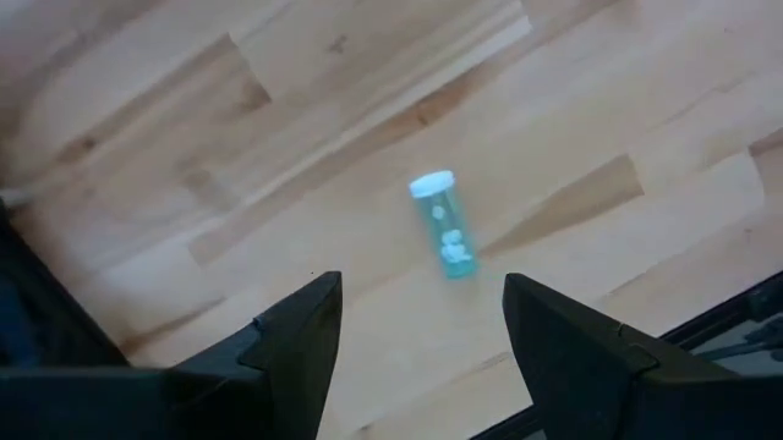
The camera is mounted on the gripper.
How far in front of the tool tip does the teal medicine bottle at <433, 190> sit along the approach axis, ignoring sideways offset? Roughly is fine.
About 0.13 m, forward only.
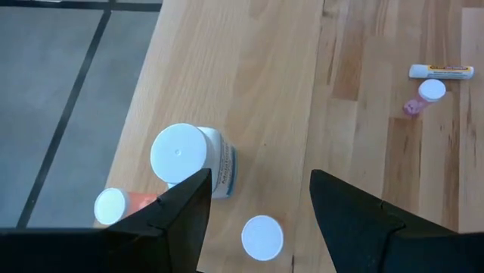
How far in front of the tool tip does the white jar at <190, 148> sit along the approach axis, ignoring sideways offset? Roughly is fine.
About 0.05 m, forward only.
